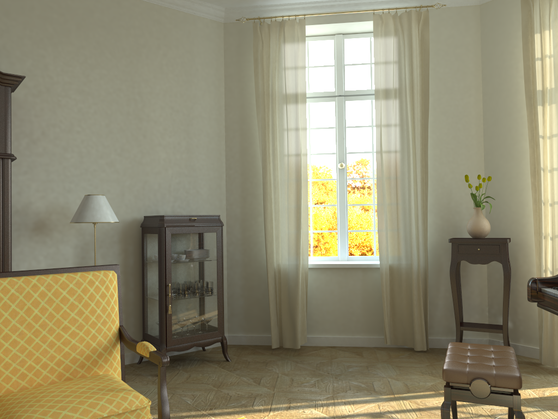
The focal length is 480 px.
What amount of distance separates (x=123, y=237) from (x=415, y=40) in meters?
3.46

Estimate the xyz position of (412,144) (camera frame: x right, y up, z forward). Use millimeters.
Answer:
(1340, 649, 4859)

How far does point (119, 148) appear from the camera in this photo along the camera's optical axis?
454 centimetres

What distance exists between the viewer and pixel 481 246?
4444mm

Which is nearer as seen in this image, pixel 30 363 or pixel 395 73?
pixel 30 363

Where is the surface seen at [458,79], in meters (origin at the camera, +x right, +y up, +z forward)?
(1.84, 1.33, 4.96)

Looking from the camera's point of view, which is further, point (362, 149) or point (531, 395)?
point (362, 149)

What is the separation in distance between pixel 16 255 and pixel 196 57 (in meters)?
2.60

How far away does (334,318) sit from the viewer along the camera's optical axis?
5.07 m

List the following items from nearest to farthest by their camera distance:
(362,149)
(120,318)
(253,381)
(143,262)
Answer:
(120,318), (253,381), (143,262), (362,149)

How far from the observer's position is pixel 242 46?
17.3 ft

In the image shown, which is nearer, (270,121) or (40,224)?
(40,224)

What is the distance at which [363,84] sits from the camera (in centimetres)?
540

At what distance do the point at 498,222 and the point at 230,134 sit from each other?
2895 mm

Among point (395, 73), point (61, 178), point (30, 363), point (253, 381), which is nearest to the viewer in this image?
point (30, 363)

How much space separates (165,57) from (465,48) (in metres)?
3.06

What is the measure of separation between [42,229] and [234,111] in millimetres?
2268

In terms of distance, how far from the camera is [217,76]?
5223 millimetres

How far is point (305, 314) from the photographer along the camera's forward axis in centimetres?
493

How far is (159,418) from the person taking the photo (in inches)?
85.6

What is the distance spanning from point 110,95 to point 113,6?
0.85m

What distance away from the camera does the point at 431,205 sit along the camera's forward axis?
497 cm

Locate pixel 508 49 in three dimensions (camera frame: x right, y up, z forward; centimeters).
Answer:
(224, 156, 471)
